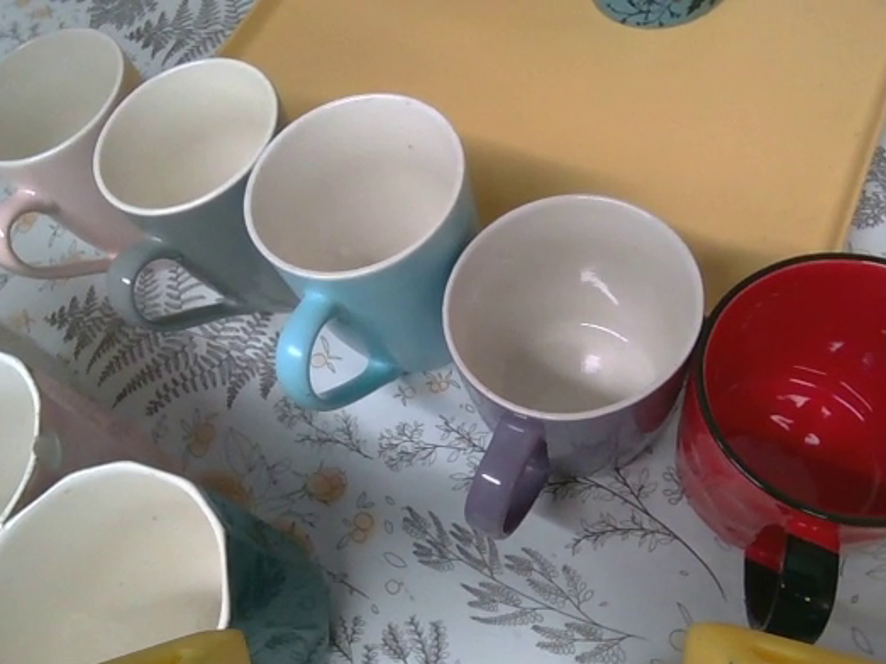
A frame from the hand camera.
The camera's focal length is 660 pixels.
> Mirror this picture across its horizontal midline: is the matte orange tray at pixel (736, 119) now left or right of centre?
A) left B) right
B
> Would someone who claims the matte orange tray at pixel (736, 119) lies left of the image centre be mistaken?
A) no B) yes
B
